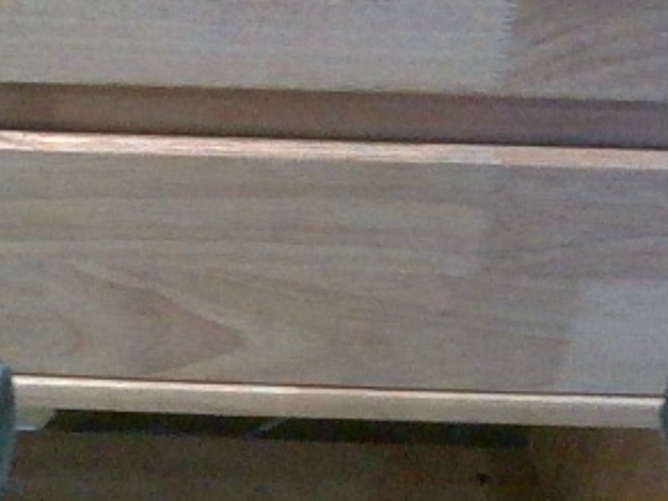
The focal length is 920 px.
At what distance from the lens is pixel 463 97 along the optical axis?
1.227ft

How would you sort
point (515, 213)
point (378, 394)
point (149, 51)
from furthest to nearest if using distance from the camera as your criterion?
point (378, 394)
point (515, 213)
point (149, 51)

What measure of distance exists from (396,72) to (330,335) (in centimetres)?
13.7

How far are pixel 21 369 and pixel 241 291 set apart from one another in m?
0.12

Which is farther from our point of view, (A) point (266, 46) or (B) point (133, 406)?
(B) point (133, 406)

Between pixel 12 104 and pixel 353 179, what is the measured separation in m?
0.15

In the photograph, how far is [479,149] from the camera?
1.280ft

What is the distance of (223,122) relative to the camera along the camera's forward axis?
37.8cm

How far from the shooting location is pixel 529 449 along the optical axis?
91.0 centimetres

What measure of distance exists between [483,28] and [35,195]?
198 millimetres

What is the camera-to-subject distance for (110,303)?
0.42 meters

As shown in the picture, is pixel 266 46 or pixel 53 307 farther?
pixel 53 307

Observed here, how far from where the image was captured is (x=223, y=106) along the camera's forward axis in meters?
0.37

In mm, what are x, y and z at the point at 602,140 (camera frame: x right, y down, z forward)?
(112, -46, 392)

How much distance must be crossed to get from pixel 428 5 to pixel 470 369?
18.7cm

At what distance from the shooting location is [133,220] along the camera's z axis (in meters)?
0.39

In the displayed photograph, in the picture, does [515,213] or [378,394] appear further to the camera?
[378,394]

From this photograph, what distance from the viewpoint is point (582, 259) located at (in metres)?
0.41

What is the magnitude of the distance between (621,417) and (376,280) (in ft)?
0.50

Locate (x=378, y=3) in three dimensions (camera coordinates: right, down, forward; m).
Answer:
(0.016, -0.093, 0.341)

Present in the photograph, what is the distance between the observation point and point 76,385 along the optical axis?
446mm

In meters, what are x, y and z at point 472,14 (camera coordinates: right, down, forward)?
(0.052, -0.089, 0.346)

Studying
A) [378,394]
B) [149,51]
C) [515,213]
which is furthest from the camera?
[378,394]
